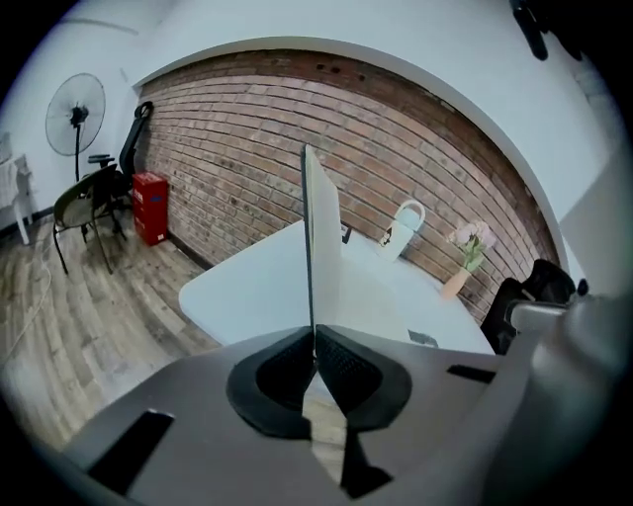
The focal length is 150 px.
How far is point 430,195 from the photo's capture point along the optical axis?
49.7cm

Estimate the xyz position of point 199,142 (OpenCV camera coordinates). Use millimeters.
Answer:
(-694, -666, 645)

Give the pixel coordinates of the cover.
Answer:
(322,238)

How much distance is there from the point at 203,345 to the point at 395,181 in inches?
47.56

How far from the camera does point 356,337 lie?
0.084m

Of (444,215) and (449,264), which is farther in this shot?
(449,264)

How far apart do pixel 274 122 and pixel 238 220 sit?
532mm

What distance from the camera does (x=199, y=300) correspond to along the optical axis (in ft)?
0.419

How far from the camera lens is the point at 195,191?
77.5 centimetres

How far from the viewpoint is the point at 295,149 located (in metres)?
0.566

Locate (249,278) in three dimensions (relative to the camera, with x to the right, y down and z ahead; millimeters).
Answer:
(-84, 34, 185)

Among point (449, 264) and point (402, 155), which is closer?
point (402, 155)

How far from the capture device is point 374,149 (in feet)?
1.622

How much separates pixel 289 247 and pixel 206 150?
0.901 metres

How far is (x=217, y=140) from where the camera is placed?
62.1 cm

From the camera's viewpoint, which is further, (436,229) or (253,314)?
(436,229)

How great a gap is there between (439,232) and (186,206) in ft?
4.918

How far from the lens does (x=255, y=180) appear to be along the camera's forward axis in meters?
0.660
